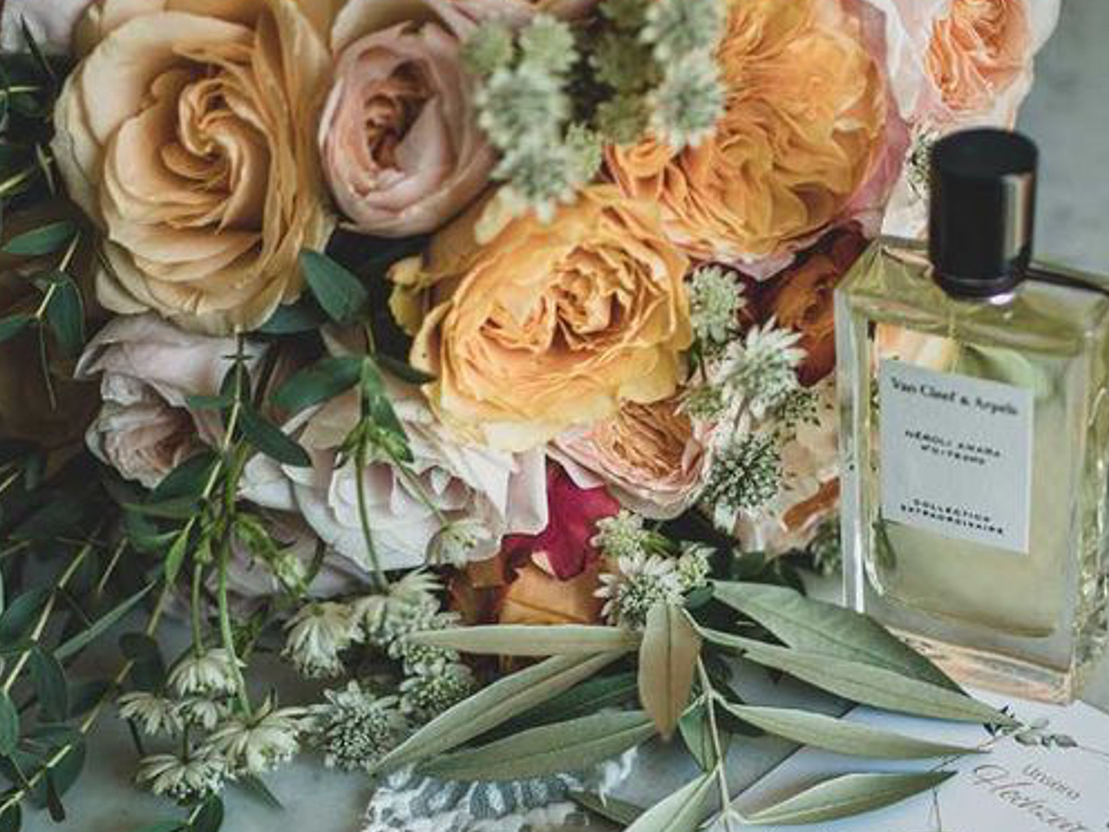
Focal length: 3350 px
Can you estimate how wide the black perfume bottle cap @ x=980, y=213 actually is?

18 mm

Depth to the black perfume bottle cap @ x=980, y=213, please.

596 mm

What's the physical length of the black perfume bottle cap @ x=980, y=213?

29 mm

